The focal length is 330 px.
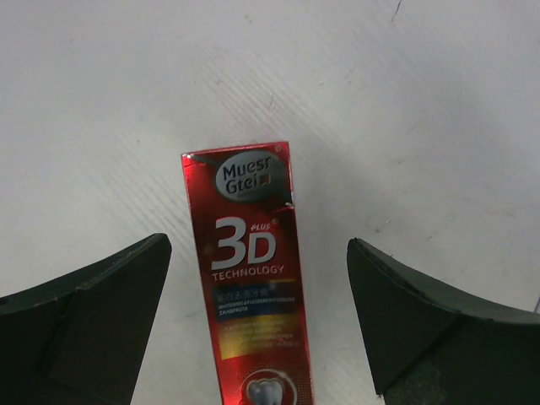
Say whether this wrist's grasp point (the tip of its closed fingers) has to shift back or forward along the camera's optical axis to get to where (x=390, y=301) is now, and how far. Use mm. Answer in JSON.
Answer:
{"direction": "back", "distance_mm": 49}

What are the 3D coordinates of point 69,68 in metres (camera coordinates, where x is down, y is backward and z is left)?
(-0.084, -0.199, 0.121)

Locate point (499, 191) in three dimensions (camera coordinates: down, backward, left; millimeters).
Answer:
(-10, -213, -150)

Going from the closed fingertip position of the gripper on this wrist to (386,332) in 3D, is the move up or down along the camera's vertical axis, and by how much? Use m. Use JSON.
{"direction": "down", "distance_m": 0.022}

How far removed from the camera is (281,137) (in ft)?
0.678

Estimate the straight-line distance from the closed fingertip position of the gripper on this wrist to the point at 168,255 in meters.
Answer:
0.042

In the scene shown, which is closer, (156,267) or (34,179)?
(156,267)

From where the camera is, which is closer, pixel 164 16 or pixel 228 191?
pixel 228 191

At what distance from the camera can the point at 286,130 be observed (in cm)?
20.6

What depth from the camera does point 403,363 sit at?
90mm

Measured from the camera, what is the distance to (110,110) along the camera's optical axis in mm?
204

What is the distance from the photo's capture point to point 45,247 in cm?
21.8

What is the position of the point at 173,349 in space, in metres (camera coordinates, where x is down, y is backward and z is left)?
(0.100, -0.231, 0.066)

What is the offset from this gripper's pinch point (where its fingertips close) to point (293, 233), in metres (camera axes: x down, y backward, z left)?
(-0.003, -0.027, -0.018)

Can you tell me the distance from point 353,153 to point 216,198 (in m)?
0.093

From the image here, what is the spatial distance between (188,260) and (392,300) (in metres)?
0.152

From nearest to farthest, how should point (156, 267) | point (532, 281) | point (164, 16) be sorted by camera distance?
point (156, 267) → point (164, 16) → point (532, 281)

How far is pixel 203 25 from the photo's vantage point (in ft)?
0.642

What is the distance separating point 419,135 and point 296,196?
0.086 m

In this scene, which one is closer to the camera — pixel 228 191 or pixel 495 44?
pixel 228 191

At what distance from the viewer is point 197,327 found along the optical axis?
228 millimetres

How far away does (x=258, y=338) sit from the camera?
0.187 m

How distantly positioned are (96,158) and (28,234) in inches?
2.79

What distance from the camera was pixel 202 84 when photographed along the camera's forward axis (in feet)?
0.660

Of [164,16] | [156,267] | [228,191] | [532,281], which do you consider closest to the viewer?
[156,267]

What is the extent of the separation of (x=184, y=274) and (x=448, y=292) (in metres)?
0.172

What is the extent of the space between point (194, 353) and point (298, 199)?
5.12 inches
